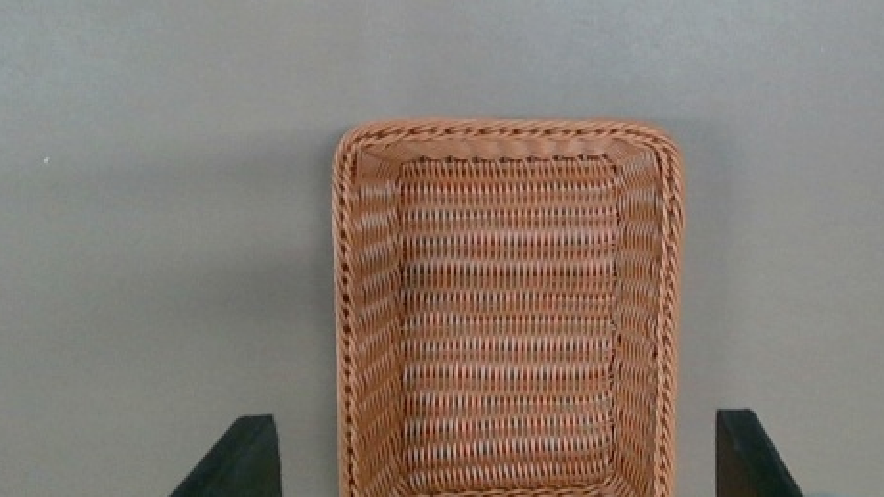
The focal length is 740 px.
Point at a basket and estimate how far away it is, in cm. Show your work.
Pixel: (507, 248)
Edges: (338, 347), (674, 347)
Apparent size = 674 - 338 = 336 px
Actual size ≈ 23.6 cm
Depth = focal length * actual size / apparent size = 740 * 23.6 / 336 = 52.0 cm
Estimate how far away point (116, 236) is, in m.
0.566
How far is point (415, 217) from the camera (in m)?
0.565
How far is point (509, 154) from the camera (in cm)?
55.1
